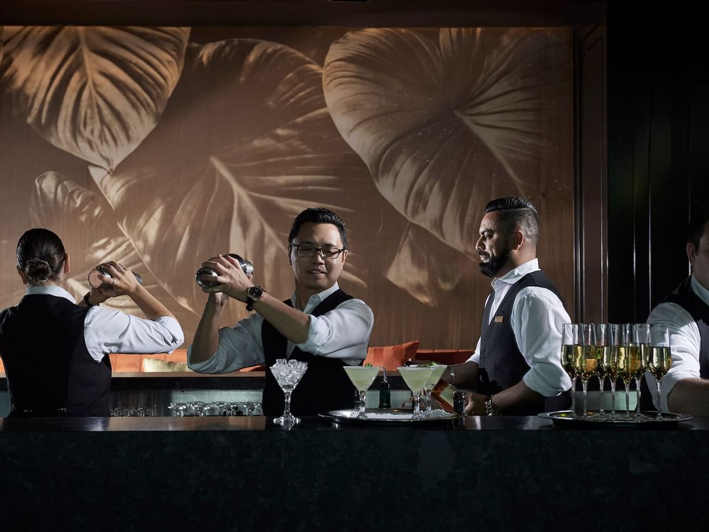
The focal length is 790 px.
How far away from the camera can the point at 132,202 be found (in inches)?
238

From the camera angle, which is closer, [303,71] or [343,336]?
[343,336]

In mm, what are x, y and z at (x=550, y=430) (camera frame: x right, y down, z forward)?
(401, 334, 1608)

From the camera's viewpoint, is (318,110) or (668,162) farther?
(318,110)

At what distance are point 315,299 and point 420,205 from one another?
12.1 ft

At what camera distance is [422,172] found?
6031 millimetres

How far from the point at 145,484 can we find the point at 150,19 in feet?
16.7

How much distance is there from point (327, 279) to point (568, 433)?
1.03 metres

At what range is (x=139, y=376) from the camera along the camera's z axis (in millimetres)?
3445

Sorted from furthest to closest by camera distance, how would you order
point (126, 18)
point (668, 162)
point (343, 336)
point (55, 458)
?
point (126, 18) > point (668, 162) > point (343, 336) > point (55, 458)

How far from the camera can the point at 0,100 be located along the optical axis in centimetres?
605

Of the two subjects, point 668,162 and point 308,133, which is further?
point 308,133

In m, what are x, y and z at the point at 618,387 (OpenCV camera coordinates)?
(1.16, 0.53, 3.45)

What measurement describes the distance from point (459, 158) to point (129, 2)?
267cm

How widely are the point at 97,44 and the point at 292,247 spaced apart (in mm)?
4364

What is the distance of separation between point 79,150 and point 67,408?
4.05 meters

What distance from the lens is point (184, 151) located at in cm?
607

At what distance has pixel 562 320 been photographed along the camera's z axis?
8.26 ft

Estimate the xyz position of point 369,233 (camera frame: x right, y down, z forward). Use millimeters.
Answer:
(115, -251, 6039)

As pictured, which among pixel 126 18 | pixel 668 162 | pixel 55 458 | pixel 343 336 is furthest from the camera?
pixel 126 18

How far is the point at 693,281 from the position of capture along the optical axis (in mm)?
2453

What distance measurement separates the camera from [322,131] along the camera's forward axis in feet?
19.9

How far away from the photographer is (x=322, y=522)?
1.59 m
